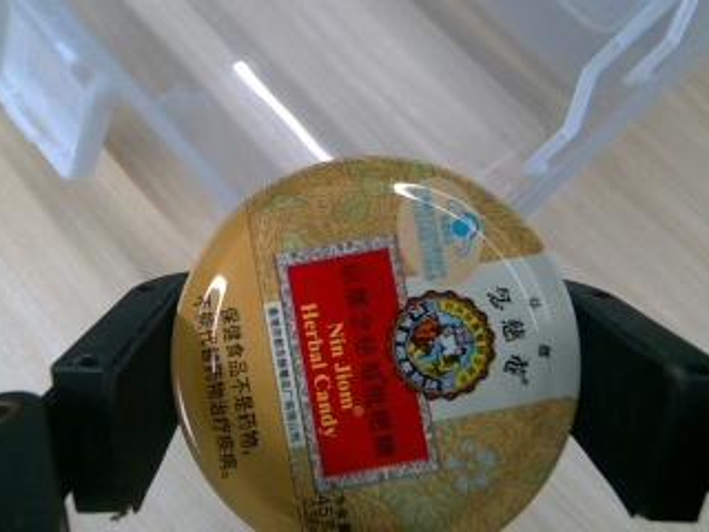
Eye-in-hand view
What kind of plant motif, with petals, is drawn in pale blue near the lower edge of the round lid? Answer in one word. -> Flower
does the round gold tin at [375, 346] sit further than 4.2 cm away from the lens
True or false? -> True
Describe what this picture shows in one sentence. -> A round gold tin of Nin Jiom Herbal Candy is held between two black gripper fingers, with a clear plastic container on a light wood-look surface behind it.
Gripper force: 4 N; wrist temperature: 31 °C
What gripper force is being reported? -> The reported gripper force is 4 N.
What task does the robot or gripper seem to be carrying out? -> It seems to be picking up a candy tin and moving it into or out of a clear plastic container.
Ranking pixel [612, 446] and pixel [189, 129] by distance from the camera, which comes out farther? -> The more distant is pixel [189, 129].
